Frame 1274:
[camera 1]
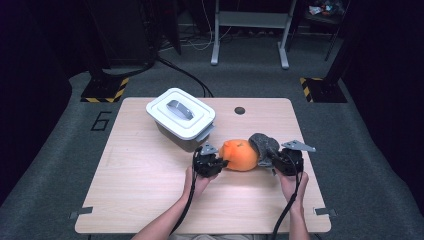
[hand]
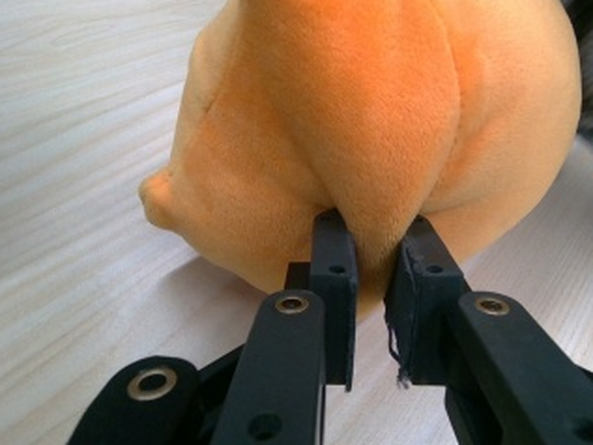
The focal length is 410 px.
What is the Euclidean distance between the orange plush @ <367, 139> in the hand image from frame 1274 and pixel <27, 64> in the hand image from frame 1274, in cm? Approx. 21.6 cm
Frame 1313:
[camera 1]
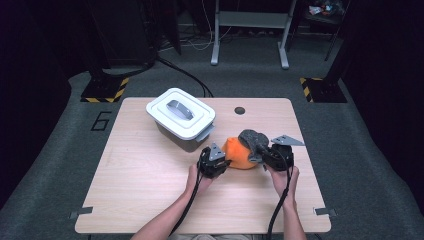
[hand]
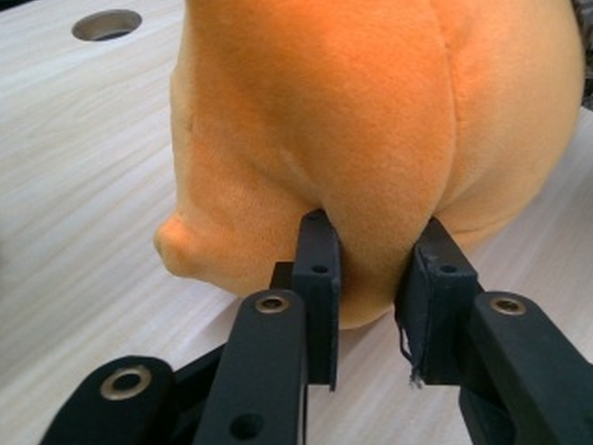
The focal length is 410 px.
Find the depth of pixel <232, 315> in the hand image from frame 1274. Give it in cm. Approx. 15.4 cm
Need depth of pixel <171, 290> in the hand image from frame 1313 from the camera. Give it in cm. Approx. 16.7 cm
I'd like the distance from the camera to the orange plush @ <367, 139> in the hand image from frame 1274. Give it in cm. Approx. 8.2 cm
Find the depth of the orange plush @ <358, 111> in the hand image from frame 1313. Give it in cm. Approx. 8.9 cm
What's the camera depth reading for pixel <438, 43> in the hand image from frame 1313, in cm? Approx. 7.5 cm
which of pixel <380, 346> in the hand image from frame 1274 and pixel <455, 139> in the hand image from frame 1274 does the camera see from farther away Pixel <380, 346> in the hand image from frame 1274
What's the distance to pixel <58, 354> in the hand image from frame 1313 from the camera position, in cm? Approx. 15.4 cm
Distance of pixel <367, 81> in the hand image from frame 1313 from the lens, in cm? Approx. 8.7 cm
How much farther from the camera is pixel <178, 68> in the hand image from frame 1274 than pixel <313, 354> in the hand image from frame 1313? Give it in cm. 15.8 cm
